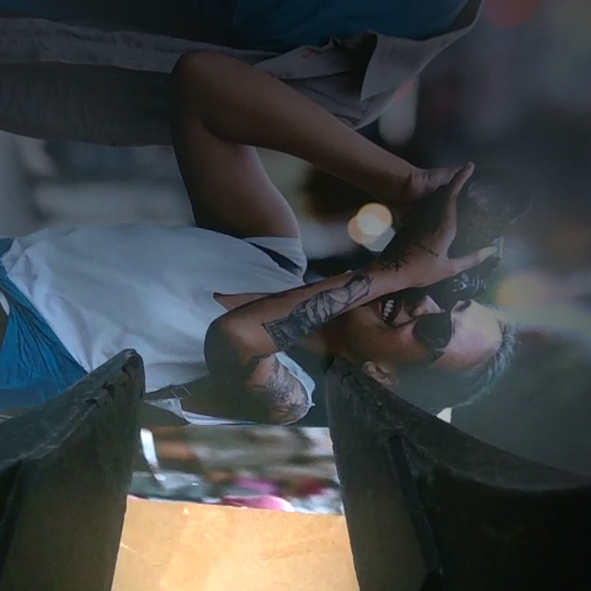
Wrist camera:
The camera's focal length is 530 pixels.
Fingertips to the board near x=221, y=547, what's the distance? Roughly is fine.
0.11 meters from the fingertips.
